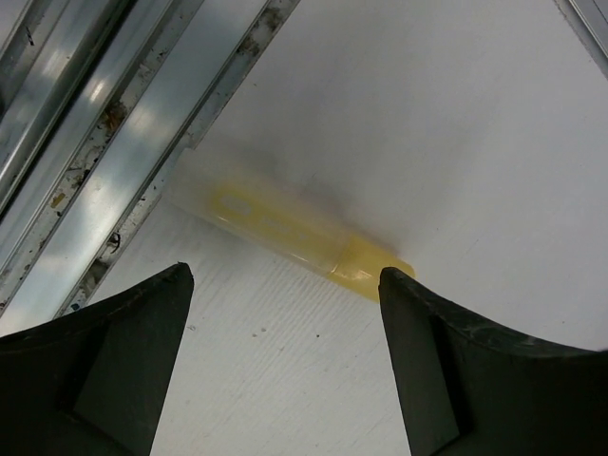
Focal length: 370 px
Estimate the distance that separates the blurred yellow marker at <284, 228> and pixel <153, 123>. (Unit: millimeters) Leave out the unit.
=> 73
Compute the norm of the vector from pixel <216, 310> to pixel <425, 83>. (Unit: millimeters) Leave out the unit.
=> 140
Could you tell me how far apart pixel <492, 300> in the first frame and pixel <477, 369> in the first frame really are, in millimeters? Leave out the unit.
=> 161
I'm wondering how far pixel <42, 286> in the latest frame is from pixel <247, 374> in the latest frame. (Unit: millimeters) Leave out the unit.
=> 107
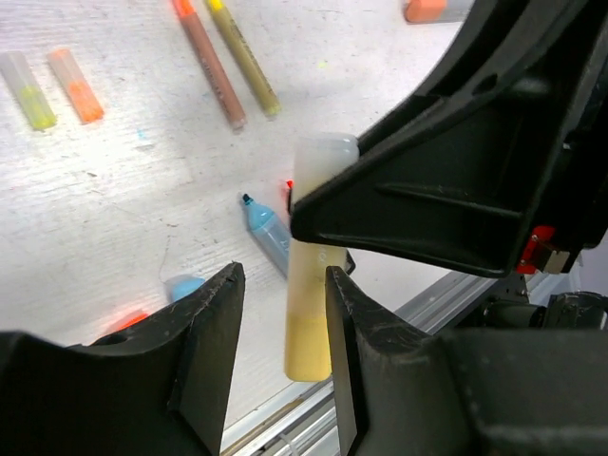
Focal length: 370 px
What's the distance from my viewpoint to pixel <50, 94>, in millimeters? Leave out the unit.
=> 214
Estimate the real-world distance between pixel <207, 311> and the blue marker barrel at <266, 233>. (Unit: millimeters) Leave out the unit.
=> 185
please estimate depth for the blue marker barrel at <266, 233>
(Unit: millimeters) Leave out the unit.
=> 280
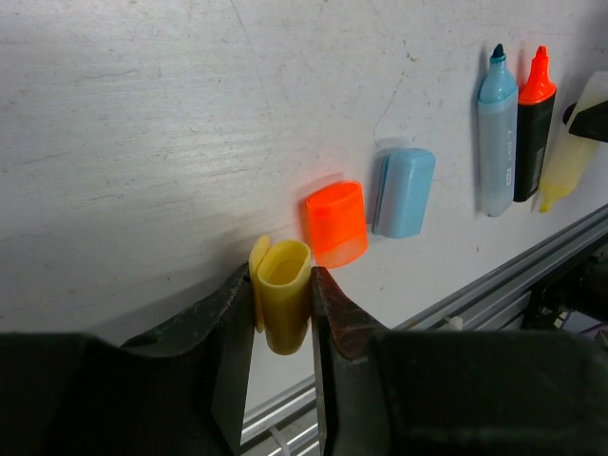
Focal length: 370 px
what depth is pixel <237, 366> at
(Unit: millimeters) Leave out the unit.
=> 102
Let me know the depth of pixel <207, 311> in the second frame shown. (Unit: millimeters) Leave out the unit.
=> 96
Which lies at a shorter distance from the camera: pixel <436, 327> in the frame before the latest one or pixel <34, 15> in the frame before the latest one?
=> pixel <34, 15> in the frame before the latest one
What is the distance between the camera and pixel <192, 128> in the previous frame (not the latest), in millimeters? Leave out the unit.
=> 261
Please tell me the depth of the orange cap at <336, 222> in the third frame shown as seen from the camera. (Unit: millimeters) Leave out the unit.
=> 152
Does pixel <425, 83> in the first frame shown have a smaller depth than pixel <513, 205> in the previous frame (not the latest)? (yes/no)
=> No.
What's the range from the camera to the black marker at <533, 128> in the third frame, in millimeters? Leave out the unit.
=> 218
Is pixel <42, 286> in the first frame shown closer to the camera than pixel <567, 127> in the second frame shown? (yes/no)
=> No.
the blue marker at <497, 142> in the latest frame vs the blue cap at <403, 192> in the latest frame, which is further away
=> blue marker
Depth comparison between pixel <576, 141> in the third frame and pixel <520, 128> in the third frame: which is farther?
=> pixel <576, 141> in the third frame
